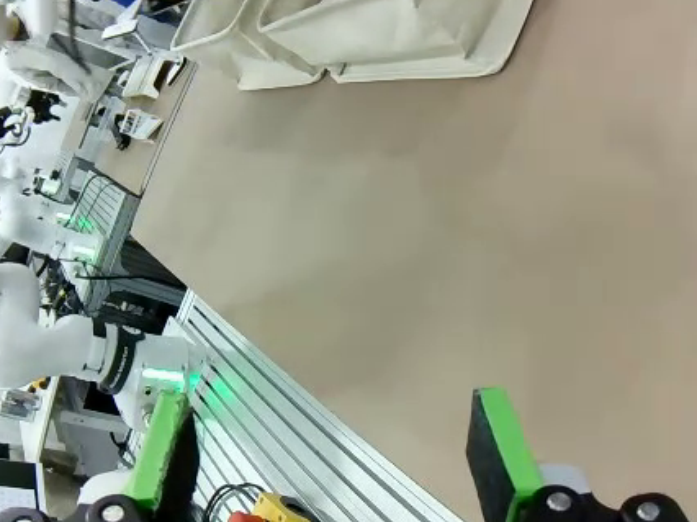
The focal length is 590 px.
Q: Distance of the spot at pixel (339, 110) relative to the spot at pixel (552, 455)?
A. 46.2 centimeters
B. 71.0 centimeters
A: A.
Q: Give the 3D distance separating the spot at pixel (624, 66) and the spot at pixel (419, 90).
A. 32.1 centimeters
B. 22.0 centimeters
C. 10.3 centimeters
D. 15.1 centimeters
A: B.
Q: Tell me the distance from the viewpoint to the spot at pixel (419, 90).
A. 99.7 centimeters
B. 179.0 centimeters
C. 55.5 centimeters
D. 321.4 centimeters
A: C.
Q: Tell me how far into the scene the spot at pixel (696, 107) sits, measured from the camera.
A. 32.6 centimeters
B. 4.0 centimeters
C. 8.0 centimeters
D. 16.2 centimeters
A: A.
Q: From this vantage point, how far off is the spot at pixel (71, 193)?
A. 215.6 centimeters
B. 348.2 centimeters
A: B.
